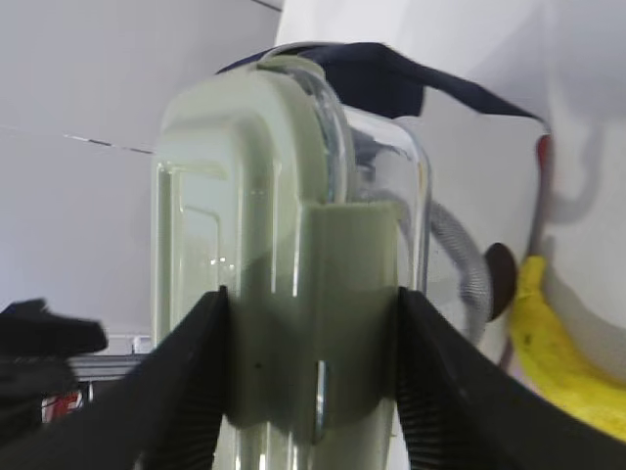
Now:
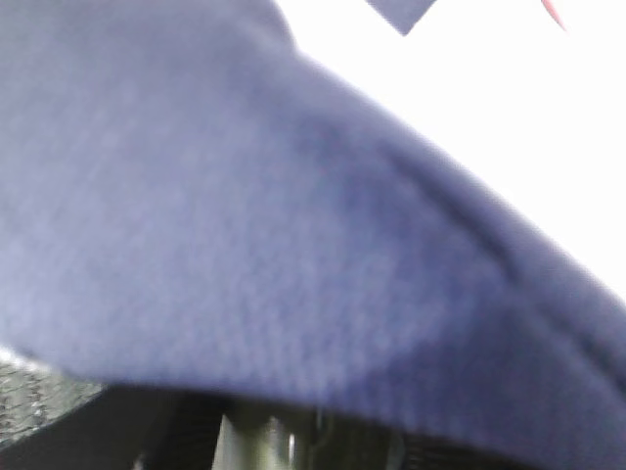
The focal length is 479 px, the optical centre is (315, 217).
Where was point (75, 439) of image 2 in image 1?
on the gripper
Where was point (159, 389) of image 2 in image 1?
on the gripper
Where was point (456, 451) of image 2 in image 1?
on the gripper
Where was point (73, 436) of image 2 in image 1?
on the gripper
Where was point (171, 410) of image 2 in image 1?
on the gripper
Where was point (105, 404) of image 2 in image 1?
on the gripper
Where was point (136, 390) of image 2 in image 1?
on the gripper
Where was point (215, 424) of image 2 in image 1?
on the gripper
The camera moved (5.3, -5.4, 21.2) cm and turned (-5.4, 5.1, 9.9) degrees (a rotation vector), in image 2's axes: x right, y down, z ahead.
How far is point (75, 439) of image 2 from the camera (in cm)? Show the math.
Match in image 1: it moves with the camera, so can't triangulate
Depth by eye ~ 6.2 cm
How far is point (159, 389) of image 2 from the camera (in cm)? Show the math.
Match in image 1: it moves with the camera, so can't triangulate
Depth by eye ~ 7.6 cm
